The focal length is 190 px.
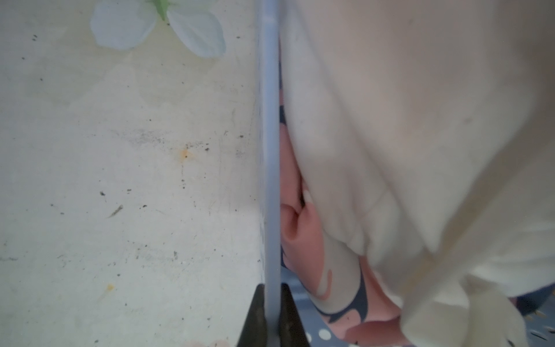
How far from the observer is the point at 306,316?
13.6 centimetres

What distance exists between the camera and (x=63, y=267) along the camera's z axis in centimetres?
13.3

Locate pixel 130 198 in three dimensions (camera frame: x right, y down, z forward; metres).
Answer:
(-0.101, 0.010, 0.139)

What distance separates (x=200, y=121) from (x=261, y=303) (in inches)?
4.79

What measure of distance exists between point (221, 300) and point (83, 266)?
3.87 inches

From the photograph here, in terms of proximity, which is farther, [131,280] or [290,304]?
[131,280]

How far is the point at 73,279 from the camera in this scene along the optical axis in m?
0.134

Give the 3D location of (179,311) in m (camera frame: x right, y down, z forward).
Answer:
(-0.070, 0.090, 0.146)

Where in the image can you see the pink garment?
[295,231]

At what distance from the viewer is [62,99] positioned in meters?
0.130

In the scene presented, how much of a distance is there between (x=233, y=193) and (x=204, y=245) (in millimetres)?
43

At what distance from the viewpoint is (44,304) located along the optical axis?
13.1 centimetres

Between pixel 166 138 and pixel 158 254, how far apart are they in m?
0.080

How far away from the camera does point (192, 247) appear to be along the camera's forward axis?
14.6 centimetres

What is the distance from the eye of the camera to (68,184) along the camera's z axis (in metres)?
0.132

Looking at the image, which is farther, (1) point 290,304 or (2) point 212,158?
(2) point 212,158

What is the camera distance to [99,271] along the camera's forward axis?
0.136 m
